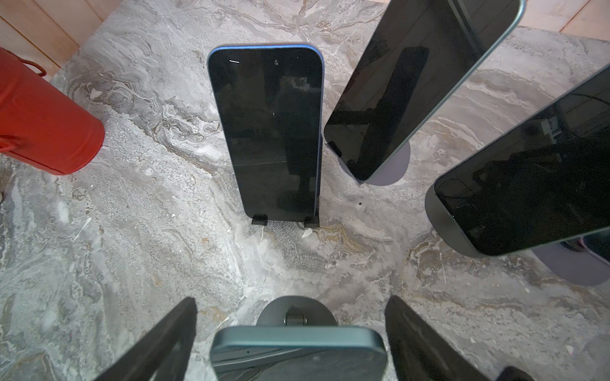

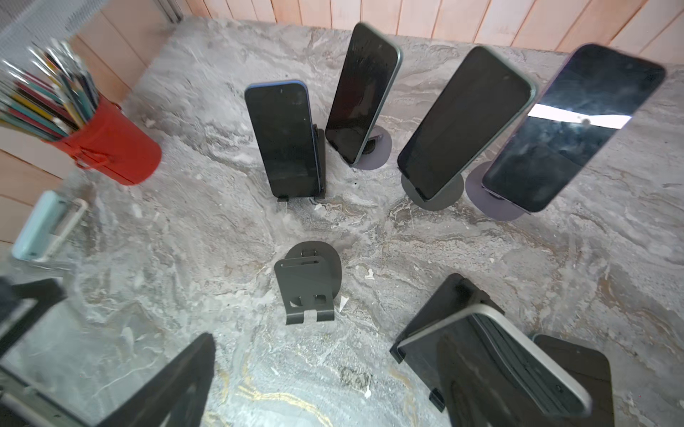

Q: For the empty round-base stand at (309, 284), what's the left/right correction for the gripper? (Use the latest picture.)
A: left: 1.5cm
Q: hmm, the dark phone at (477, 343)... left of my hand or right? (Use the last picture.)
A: right
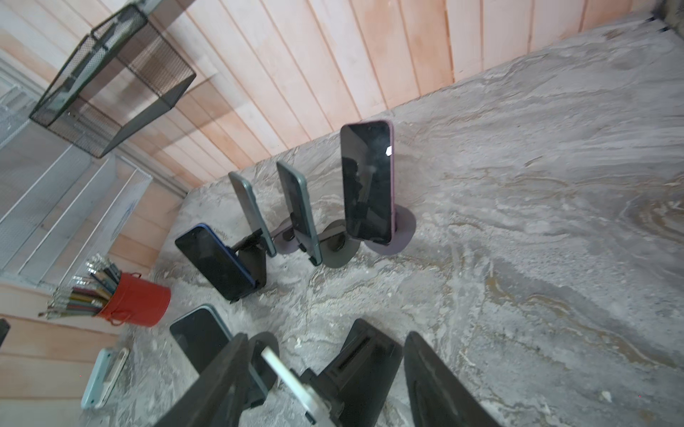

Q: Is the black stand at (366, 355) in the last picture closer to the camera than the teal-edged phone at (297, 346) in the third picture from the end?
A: no
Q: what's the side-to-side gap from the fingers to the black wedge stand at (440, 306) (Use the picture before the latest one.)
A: right: 14.2cm
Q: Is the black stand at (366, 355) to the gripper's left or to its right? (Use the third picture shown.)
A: right
